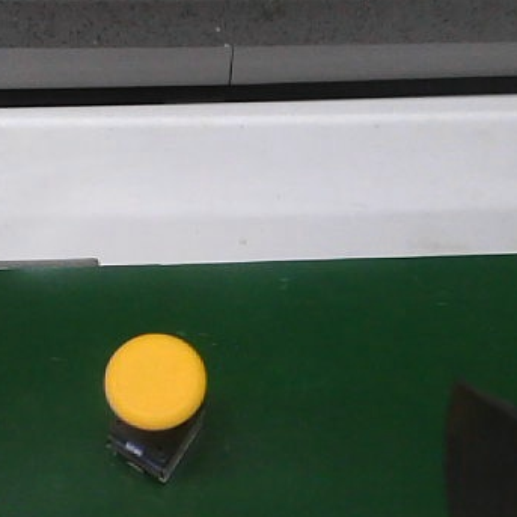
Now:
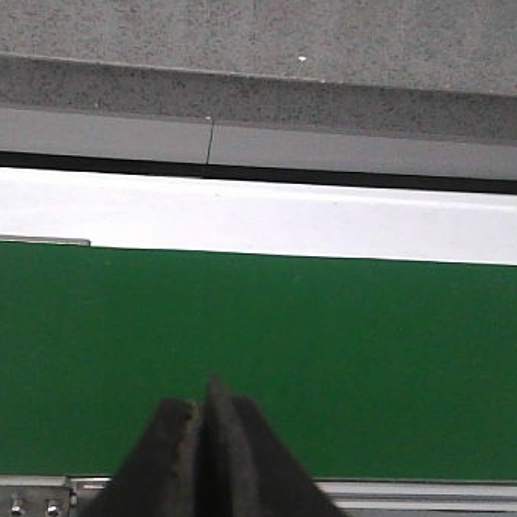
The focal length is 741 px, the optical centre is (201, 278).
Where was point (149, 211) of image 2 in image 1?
[166, 157]
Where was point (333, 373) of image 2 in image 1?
[364, 418]
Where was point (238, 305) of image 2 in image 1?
[261, 333]
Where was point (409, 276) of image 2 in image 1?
[453, 276]
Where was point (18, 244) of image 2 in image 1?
[20, 271]
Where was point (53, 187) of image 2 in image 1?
[58, 133]
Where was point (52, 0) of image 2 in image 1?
out of view
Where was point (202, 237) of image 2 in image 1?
[225, 188]
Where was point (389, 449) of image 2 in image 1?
[420, 515]
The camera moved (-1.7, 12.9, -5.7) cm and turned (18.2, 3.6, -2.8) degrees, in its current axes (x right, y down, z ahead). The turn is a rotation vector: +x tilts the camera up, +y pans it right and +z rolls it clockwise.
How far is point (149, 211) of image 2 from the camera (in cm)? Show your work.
In image 1: (166, 157)
Lens distortion: small
Without the rotation = (166, 157) rotated by (-18.2, -3.6, 2.8) degrees = (119, 392)
Shift in y = 392 - 211 = 181 px
Pixels from centre = 392 - 278 = 114 px
Depth = (focal length * move down - pixels from centre * move ahead) / shift = (741 * 12.9 - 114 * (-5.7)) / 181 = (9558.9 - (-649.8)) / 181 = 10208.7 / 181 = 56.4 cm
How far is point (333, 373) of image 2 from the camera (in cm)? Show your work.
In image 1: (364, 418)
Lens distortion: small
Without the rotation = (364, 418) rotated by (-18.2, -3.6, 2.8) degrees = (318, 691)
Shift in y = 691 - 373 = 318 px
Pixels from centre = 691 - 278 = 413 px
Depth = (focal length * move down - pixels from centre * move ahead) / shift = (741 * 12.9 - 413 * (-5.7)) / 318 = (9558.9 - (-2354.1)) / 318 = 11913 / 318 = 37.5 cm
